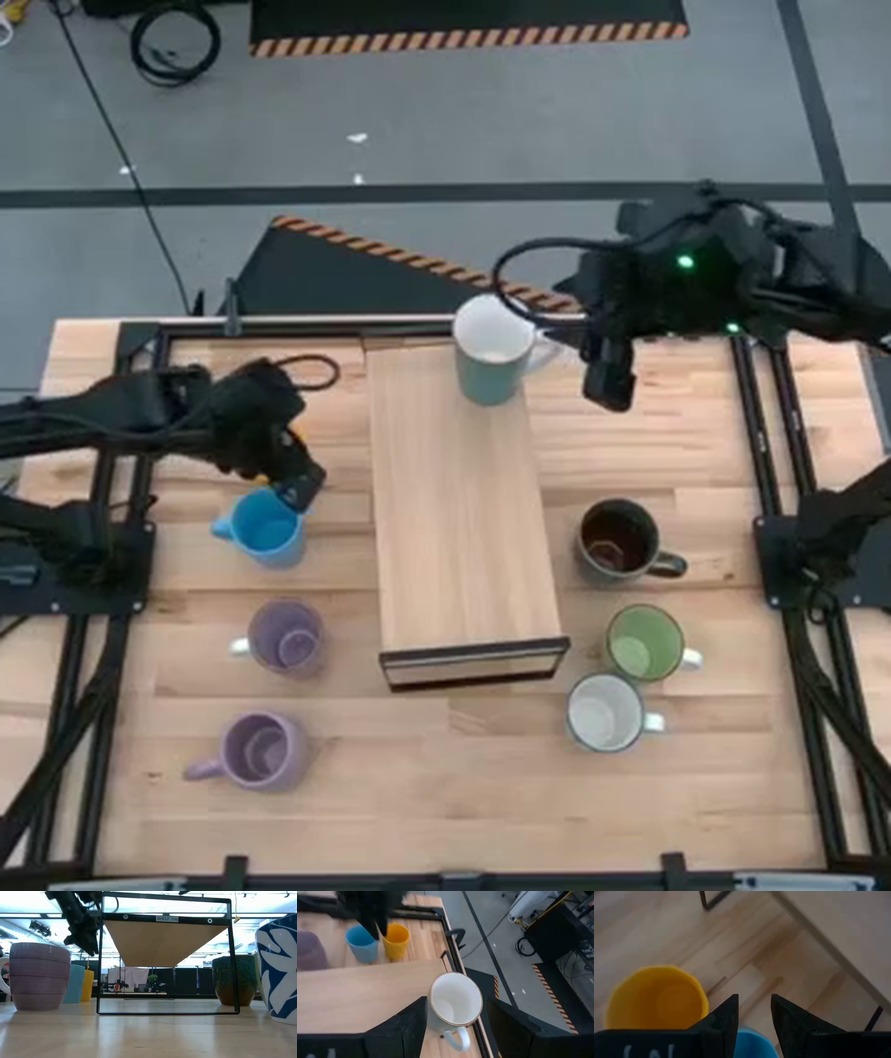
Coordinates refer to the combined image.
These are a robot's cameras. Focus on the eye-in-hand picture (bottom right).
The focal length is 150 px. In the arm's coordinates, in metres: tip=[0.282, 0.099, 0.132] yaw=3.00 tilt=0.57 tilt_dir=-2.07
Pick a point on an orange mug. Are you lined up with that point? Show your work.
Orange mug: pixel (656, 999)
Spot straight below the gripper: (731, 1002)
Offset right in the picture ≈ -0.108 m
Offset up in the picture ≈ 0.005 m
Picture right, in the arm's axes = (cos(yaw), sin(yaw)) = (cos(3.00), sin(3.00)) = (-0.990, 0.141)
Picture up, in the arm's axes = (-sin(yaw), cos(yaw)) = (-0.141, -0.990)
Move = offset right * picture right + offset up * picture up = -0.108 * (-0.990, 0.141) + 0.005 * (-0.141, -0.990) = (0.106, -0.020) m
Target = tip + move = (0.282, 0.099) + (0.106, -0.020) = (0.388, 0.079) m
Length of the move = sqrt(0.106^2 + (-0.020)^2) = 0.108 m
Lined up (within 0.02 m)? 0.108 >= 0.02, so no
